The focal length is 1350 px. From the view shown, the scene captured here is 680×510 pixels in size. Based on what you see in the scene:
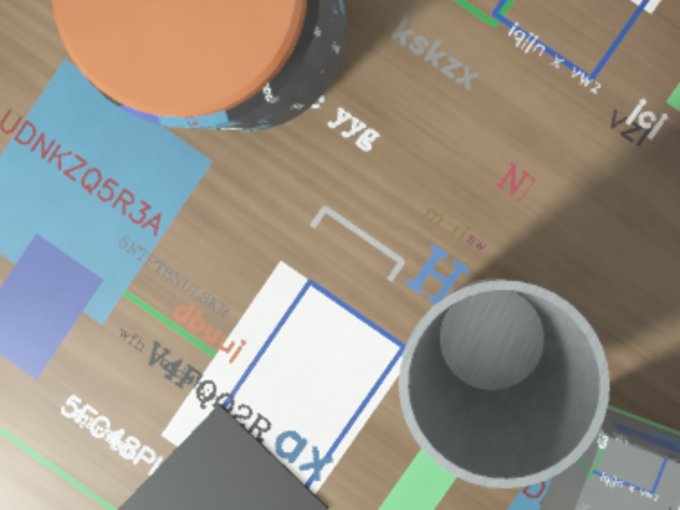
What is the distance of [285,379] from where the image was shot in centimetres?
54.0

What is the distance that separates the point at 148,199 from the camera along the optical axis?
1.766 feet

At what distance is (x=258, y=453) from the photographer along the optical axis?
1.775 ft

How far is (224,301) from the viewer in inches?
21.24
